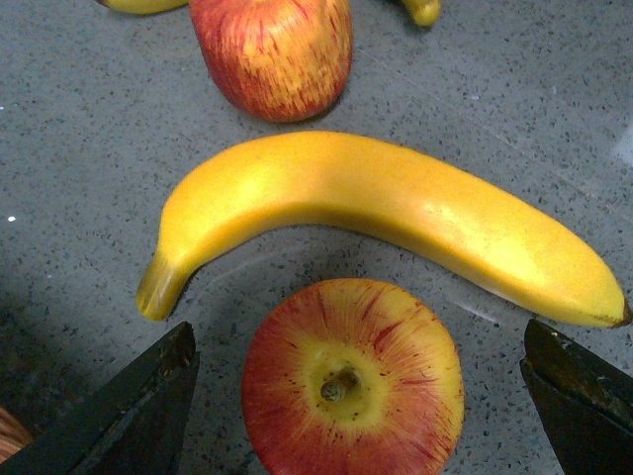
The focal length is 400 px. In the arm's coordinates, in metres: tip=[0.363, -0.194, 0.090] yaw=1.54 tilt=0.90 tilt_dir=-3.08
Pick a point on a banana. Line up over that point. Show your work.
Banana: at (379, 188)
Spot straight below the gripper: (351, 331)
Offset right in the image ≈ 0.011 m
Offset up in the image ≈ 0.057 m
Image right, in the arm's axes = (cos(yaw), sin(yaw)) = (cos(1.54), sin(1.54)) = (0.031, 1.000)
Image up, in the arm's axes = (-sin(yaw), cos(yaw)) = (-1.000, 0.031)
Move = offset right × image right + offset up × image up = 0.011 × (0.031, 1.000) + 0.057 × (-1.000, 0.031) = (-0.057, 0.013) m
Target = tip + move = (0.363, -0.194) + (-0.057, 0.013) = (0.306, -0.181) m
Length of the move = √((-0.057)² + 0.013²) = 0.058 m
Lined up before the move (within 0.02 m)? 0.058 ≥ 0.02, so no
